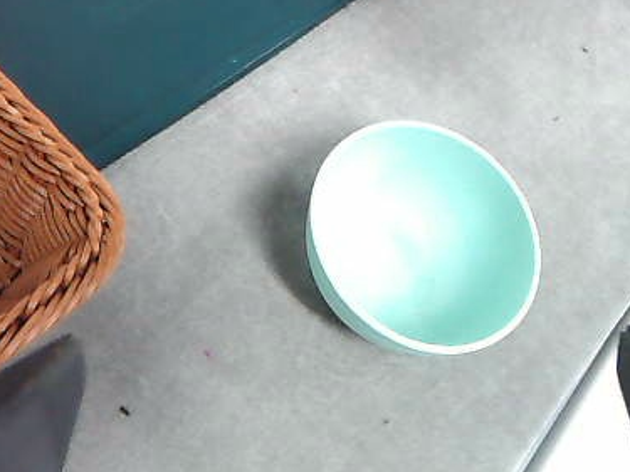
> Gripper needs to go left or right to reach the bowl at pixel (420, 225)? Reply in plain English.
Relative to my fingers, the bowl is on my right.
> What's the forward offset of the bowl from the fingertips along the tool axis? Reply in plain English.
The approach-axis offset between the TCP and the bowl is 11.3 inches.
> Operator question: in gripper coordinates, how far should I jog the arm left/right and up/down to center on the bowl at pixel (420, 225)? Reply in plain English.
In the gripper frame, pointing the fingers straight at the bowl at pixel (420, 225) calls for a shift of 1.5 inches right and 4.3 inches down.
